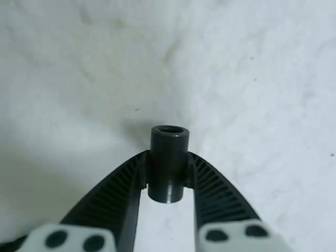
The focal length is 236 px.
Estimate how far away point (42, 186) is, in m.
0.149
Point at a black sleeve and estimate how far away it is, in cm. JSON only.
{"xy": [169, 140], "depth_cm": 11.5}
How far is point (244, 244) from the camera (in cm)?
7.0
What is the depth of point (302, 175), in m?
0.151
